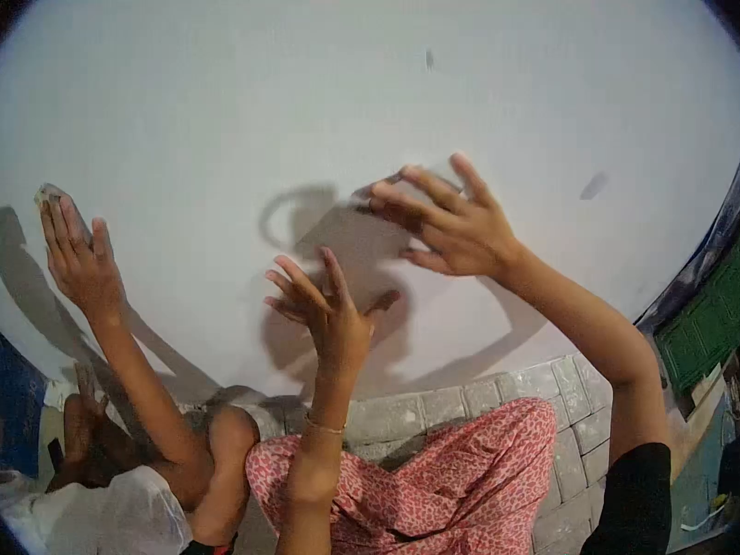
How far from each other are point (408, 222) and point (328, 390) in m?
0.21

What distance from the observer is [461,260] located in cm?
27.8

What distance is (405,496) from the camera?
1.297 feet

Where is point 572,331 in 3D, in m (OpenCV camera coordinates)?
(0.224, 0.059, 0.252)

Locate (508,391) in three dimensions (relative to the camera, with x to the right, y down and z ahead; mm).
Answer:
(377, 309, 665)

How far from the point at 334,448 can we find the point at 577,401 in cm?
79.0

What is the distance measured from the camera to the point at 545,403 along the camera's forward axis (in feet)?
1.51

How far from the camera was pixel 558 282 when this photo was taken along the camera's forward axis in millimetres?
255

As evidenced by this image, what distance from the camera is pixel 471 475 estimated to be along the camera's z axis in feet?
1.36

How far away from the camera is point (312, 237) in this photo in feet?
0.89

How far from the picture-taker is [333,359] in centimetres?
32.3

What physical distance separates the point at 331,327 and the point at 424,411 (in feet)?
1.45

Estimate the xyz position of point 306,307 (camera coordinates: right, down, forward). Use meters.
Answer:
(-0.072, 0.034, 0.320)

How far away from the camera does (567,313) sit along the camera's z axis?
0.830 feet

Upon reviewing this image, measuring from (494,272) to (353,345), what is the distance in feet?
0.58

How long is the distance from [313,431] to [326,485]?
0.296 feet

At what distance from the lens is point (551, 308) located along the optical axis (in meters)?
0.26

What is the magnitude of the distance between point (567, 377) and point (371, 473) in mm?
676
